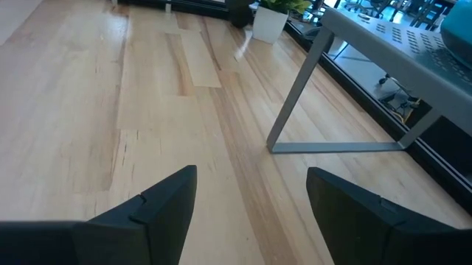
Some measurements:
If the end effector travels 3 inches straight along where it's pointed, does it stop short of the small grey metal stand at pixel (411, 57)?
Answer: nope
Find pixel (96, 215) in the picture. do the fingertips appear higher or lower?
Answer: higher
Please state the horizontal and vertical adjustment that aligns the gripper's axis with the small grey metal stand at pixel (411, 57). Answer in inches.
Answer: right by 3.3 / up by 1.9
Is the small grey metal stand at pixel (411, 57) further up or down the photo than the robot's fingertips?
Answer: up
